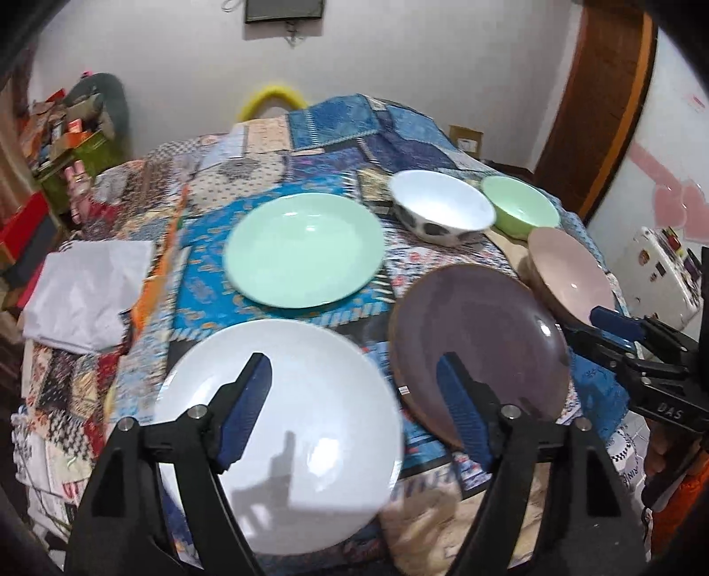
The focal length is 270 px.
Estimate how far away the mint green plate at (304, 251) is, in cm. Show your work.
Actual size ≈ 18.3 cm
Opposite edges: (223, 266), (383, 235)
Size in pixels = √((383 - 223)² + (266 - 235)²) = 163 px
Distance = focal length · actual size / size in pixels = 270 · 18.3 / 163 = 30.3 cm
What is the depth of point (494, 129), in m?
1.615
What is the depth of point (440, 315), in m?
0.243
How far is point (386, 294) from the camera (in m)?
0.264
